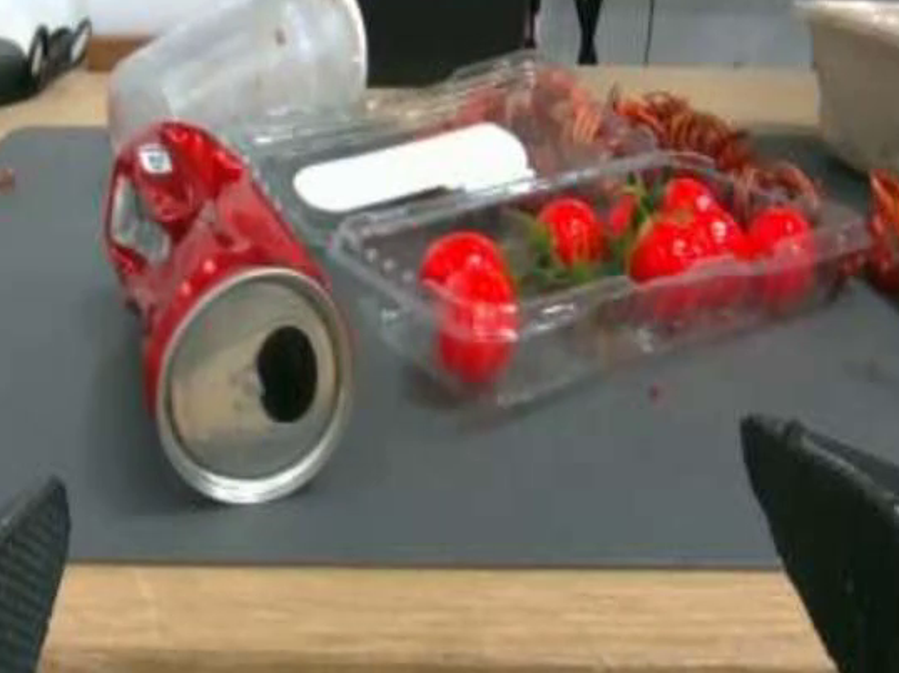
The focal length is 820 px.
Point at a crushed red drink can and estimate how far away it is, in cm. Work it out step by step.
Pixel: (246, 343)
Edges: (144, 331), (324, 282)
Apparent size = √((324 - 144)² + (331 - 282)²) = 187 px
True size ≈ 4.7 cm
Distance = focal length × true size / apparent size = 820 × 4.7 / 187 = 20.6 cm
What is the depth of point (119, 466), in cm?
24.2
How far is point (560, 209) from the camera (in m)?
0.339
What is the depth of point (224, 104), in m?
0.426
